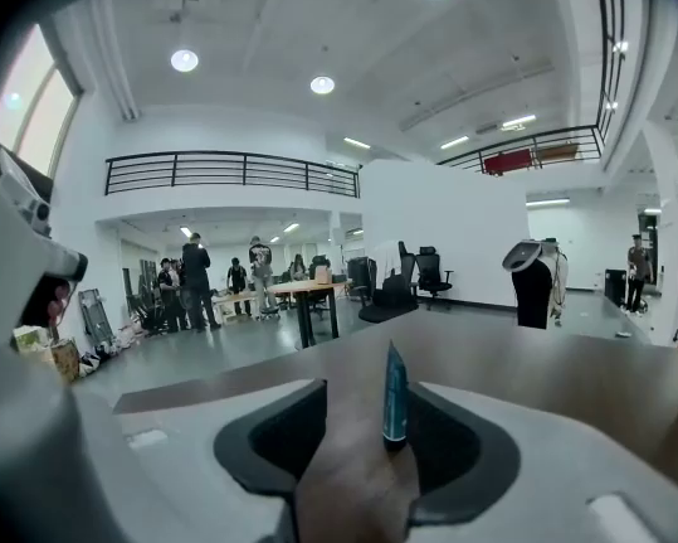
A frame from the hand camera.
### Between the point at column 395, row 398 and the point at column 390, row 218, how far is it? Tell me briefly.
The distance is about 4.47 m.

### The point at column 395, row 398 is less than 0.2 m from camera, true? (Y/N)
Y.

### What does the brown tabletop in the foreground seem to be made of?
It seems to be made of wood or a wood-look laminate.

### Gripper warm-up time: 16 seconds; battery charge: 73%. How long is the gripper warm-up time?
The gripper warm-up time is 16 seconds.

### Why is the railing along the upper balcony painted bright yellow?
The railing along the upper balcony is black, not bright yellow.

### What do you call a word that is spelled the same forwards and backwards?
A word spelled the same forwards and backwards is called a palindrome.

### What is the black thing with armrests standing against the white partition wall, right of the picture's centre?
An office chair

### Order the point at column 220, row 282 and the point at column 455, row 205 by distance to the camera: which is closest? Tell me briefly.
The closer one is the point at column 455, row 205.

